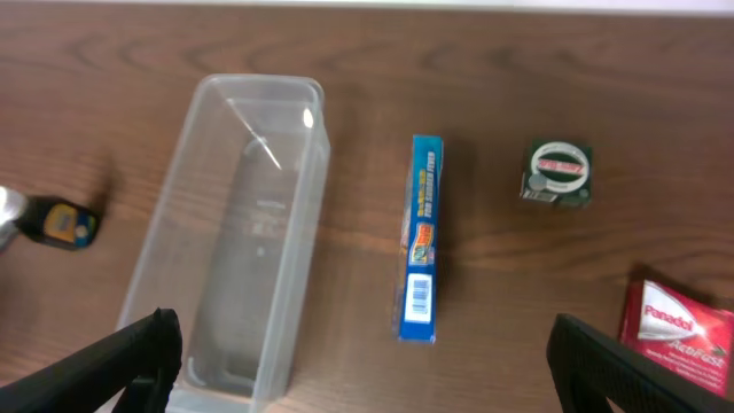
Does the red box near (677, 330) lie on the left-hand or right-hand side of the gripper? -> right
Fingertips: closer than 70 cm to the container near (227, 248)? Write 1 for yes and 0 for no. -> 1
Say whether the blue box near (416, 286) is less than 9.3 cm from the pincer tips. Write 1 for yes and 0 for no. -> 0
